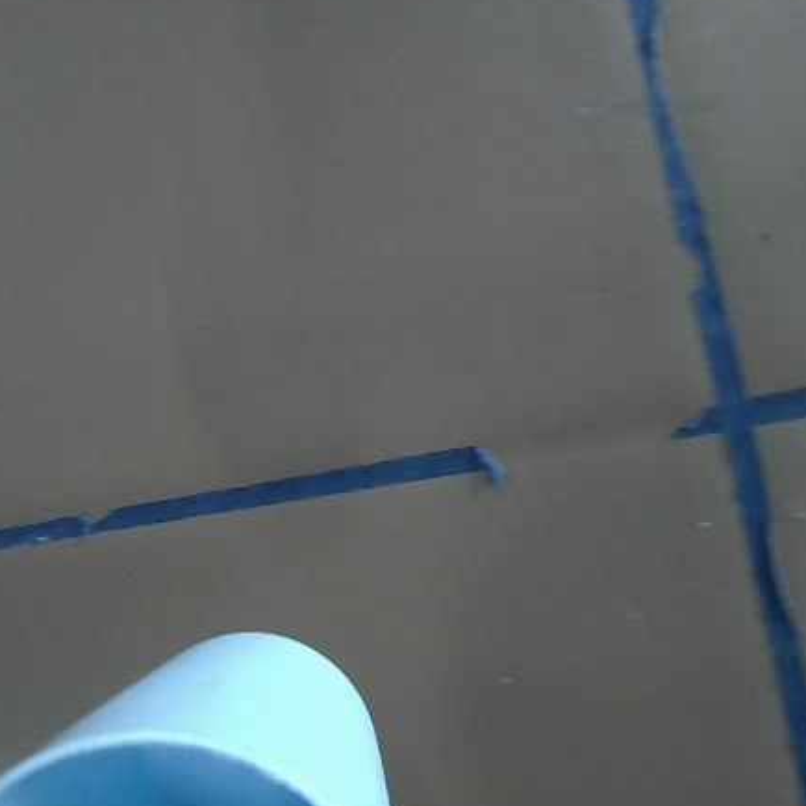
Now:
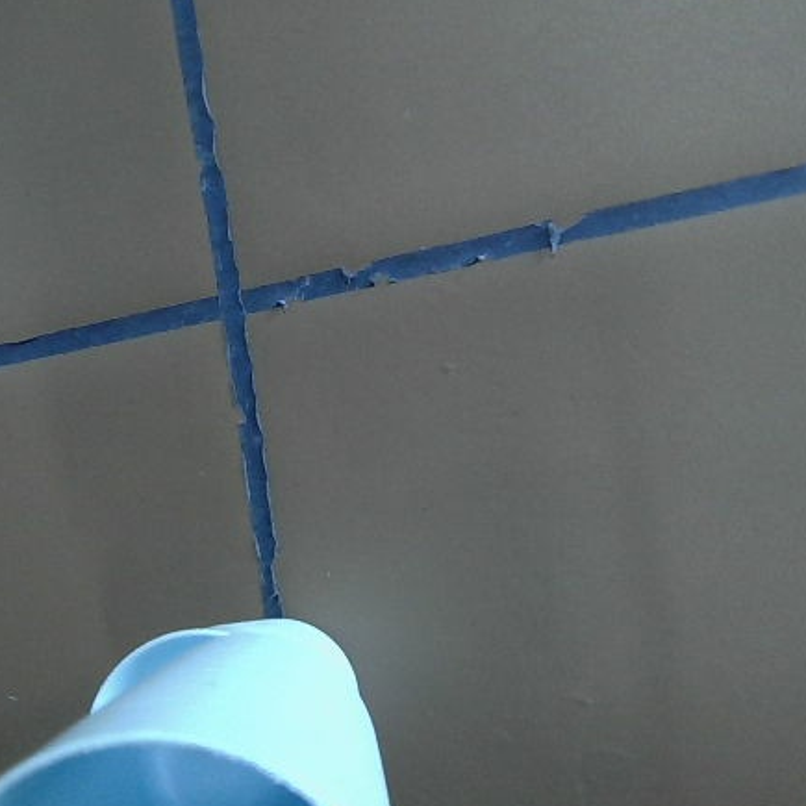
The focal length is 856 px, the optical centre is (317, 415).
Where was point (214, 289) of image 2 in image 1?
out of view
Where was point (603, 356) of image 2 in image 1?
[122, 626]
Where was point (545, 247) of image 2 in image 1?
[83, 534]
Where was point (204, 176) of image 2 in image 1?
out of view
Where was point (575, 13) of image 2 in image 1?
[102, 344]
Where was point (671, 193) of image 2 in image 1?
[166, 499]
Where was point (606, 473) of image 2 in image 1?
hidden
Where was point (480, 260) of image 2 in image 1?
[42, 540]
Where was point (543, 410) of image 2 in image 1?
[84, 664]
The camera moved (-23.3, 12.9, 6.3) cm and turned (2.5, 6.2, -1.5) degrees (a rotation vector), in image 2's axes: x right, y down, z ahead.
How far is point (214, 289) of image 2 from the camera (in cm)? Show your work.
Same point in image 1: out of view, so can't triangulate
Depth by eye: about 34.4 cm
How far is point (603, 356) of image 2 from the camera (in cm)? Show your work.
Same point in image 1: (122, 626)
Lens distortion: small
Without the rotation = (122, 626) rotated by (-2.5, -6.2, 1.5) degrees = (12, 667)
Disparity in x = 12 - 603 = -591 px
Pixels from centre = 12 - 317 = -305 px
Depth = (focal length * move right - pixels from centre * move ahead) / disparity = (856 * (-23.3) - (-305) * 6.3) / (-591) = (-19944.8 - (-1921.5)) / (-591) = -18023.3 / (-591) = 30.5 cm
